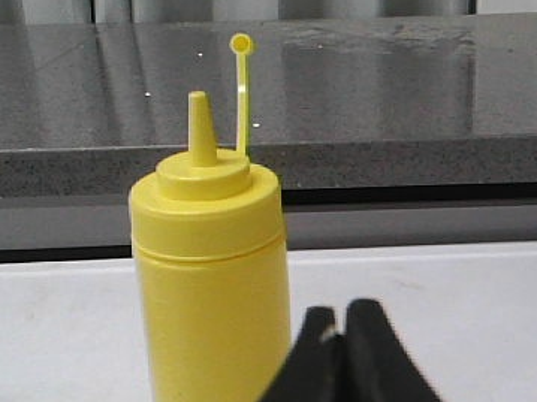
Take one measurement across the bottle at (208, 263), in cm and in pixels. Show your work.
Physical size ≈ 5.9 cm
Endpoints: (137, 273), (284, 254)
Size in pixels = sqrt((284 - 137)^2 + (273 - 254)^2) = 148 px
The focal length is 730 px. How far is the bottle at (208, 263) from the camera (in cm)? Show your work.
Distance from the camera = focal length * physical size / size in pixels = 730 * 5.9 / 148 = 29.1 cm
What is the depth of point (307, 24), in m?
1.119
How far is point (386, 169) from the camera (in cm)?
58.5
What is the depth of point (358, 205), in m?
0.613
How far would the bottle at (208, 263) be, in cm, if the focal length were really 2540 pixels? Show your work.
Distance from the camera = focal length * physical size / size in pixels = 2540 * 5.9 / 148 = 101.3 cm
